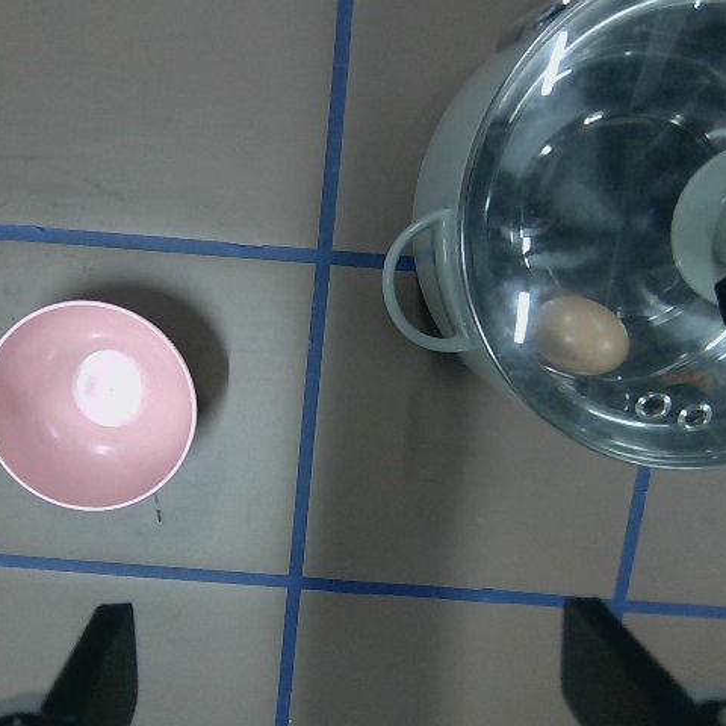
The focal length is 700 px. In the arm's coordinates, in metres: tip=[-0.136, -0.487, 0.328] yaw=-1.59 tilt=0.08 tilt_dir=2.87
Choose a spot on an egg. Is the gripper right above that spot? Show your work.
Egg: pixel (581, 339)
Going straight down, the gripper lands at: (315, 362)
Offset right in the image ~ 0.151 m
Offset up in the image ~ 0.027 m
Image right, in the arm's axes = (cos(yaw), sin(yaw)) = (cos(-1.59), sin(-1.59)) = (-0.019, -1.000)
Image up, in the arm's axes = (-sin(yaw), cos(yaw)) = (1.000, -0.019)
Move = offset right * image right + offset up * image up = 0.151 * (-0.019, -1.000) + 0.027 * (1.000, -0.019) = (0.024, -0.152) m
Goal = tip + move = (-0.136, -0.487) + (0.024, -0.152) = (-0.112, -0.639) m
Distance to move = sqrt(0.024**2 + (-0.152)**2) = 0.154 m
Lined up (within 0.02 m)? 0.154 >= 0.02, so no
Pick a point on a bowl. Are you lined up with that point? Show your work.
Bowl: pixel (88, 400)
Going straight down, the gripper lands at: (315, 362)
Offset right in the image ~ -0.157 m
Offset up in the image ~ -0.024 m
Image right, in the arm's axes = (cos(yaw), sin(yaw)) = (cos(-1.59), sin(-1.59)) = (-0.019, -1.000)
Image up, in the arm's axes = (-sin(yaw), cos(yaw)) = (1.000, -0.019)
Move = offset right * image right + offset up * image up = -0.157 * (-0.019, -1.000) + (-0.024) * (1.000, -0.019) = (-0.021, 0.157) m
Goal = tip + move = (-0.136, -0.487) + (-0.021, 0.157) = (-0.157, -0.330) m
Distance to move = sqrt((-0.021)**2 + 0.157**2) = 0.158 m
Lined up (within 0.02 m)? 0.158 >= 0.02, so no
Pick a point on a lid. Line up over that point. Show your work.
Lid: pixel (608, 129)
Going straight down, the gripper lands at: (315, 362)
Offset right in the image ~ 0.165 m
Offset up in the image ~ 0.145 m
Image right, in the arm's axes = (cos(yaw), sin(yaw)) = (cos(-1.59), sin(-1.59)) = (-0.019, -1.000)
Image up, in the arm's axes = (-sin(yaw), cos(yaw)) = (1.000, -0.019)
Move = offset right * image right + offset up * image up = 0.165 * (-0.019, -1.000) + 0.145 * (1.000, -0.019) = (0.142, -0.168) m
Goal = tip + move = (-0.136, -0.487) + (0.142, -0.168) = (0.006, -0.655) m
Distance to move = sqrt(0.142**2 + (-0.168)**2) = 0.220 m
Lined up to begin with (within 0.02 m)? 0.220 >= 0.02, so no
